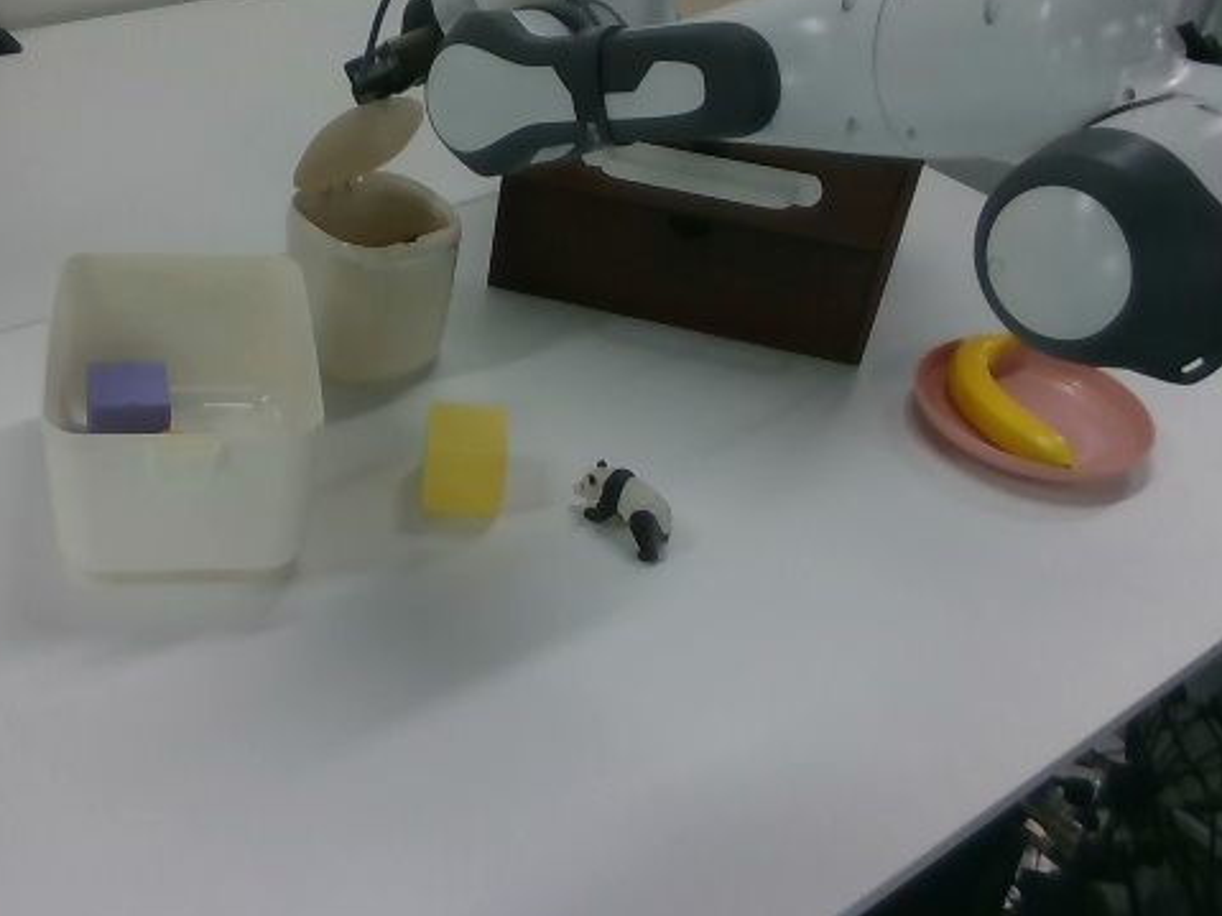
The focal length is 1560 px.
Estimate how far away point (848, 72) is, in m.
0.782
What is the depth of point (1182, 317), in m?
0.639
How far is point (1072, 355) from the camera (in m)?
0.673
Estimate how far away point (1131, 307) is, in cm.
64.1
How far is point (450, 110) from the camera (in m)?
0.944
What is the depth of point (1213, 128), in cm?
67.0
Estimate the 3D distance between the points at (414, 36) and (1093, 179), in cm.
56.9
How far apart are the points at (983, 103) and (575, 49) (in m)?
0.233
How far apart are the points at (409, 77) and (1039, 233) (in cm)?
59.9
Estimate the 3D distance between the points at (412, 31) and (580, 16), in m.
0.189
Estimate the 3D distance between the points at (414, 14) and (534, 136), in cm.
24.0
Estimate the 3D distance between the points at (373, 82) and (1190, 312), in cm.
65.6
